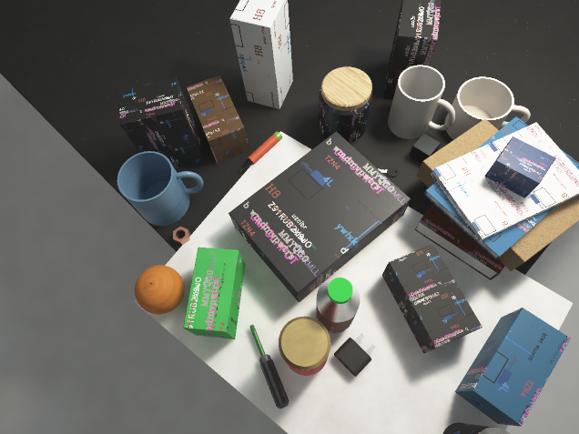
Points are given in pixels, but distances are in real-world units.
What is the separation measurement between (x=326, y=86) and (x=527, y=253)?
1.284 ft

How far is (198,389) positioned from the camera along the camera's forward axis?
1.31 metres

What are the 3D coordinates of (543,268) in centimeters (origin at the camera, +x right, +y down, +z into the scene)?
(80.9, 16.6, 141.2)

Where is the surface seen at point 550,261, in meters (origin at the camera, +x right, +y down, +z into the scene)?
(0.837, 0.143, 1.421)

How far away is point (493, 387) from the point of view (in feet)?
1.81

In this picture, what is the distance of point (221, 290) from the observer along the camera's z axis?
2.034 feet

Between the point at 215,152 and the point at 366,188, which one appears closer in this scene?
the point at 366,188

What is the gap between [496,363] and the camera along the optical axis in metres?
0.56

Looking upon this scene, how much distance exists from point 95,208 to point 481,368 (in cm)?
142.7

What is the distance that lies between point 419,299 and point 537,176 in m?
0.22

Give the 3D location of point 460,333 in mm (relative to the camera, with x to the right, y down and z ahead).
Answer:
(228, 156, 585)

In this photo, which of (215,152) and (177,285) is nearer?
(177,285)

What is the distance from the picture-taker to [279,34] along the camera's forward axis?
0.70 m

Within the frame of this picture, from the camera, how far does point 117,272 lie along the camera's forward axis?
58.24 inches

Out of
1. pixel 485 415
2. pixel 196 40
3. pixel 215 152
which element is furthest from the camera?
pixel 196 40

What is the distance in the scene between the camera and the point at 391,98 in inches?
32.43

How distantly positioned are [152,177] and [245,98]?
24.5 cm

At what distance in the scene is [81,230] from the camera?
1.55m

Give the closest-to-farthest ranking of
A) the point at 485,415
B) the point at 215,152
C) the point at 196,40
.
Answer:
the point at 485,415 < the point at 215,152 < the point at 196,40

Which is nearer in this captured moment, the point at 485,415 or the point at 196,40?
the point at 485,415

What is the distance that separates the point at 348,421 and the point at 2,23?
3.681ft

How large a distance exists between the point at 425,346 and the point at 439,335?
0.04m

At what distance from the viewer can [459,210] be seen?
624mm
